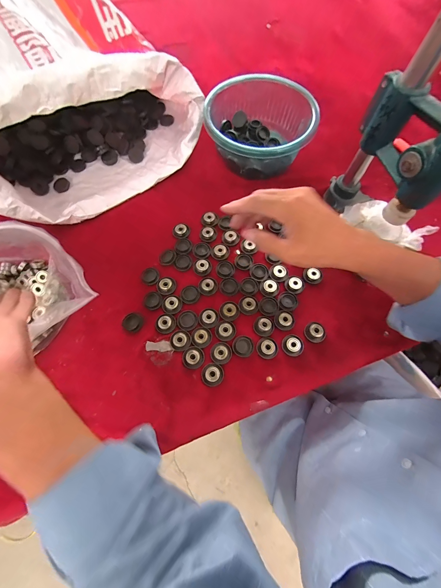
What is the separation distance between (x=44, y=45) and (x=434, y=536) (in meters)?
0.770

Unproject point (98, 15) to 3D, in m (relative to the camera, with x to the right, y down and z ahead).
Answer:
(-0.248, -0.566, 0.489)

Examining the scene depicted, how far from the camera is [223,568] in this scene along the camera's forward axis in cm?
19.3

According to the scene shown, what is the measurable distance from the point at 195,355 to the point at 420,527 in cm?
28.2

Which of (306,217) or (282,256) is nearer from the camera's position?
(306,217)

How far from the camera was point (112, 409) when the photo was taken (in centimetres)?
35.2

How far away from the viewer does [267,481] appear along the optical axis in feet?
1.474

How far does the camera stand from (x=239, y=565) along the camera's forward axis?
19.6cm

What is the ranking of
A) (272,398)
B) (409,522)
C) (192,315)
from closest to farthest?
(409,522), (272,398), (192,315)

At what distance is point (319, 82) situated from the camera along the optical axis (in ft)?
1.991

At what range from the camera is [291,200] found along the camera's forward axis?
0.237 metres

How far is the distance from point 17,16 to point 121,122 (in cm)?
19.7

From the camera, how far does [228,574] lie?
0.631 feet

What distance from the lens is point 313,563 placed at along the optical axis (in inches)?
7.40

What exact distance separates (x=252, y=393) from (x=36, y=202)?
1.791ft

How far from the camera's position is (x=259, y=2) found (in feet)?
2.656

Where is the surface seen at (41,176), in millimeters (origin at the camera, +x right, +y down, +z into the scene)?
(-365, -240, 490)

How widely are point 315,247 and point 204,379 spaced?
0.243 metres

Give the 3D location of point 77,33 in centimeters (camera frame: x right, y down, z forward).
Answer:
(-28.8, -52.5, 48.5)

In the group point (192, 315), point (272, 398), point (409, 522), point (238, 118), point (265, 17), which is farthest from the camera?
point (265, 17)

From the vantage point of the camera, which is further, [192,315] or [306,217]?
[192,315]

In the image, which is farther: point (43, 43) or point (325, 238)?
point (43, 43)

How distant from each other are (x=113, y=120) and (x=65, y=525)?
0.679 metres
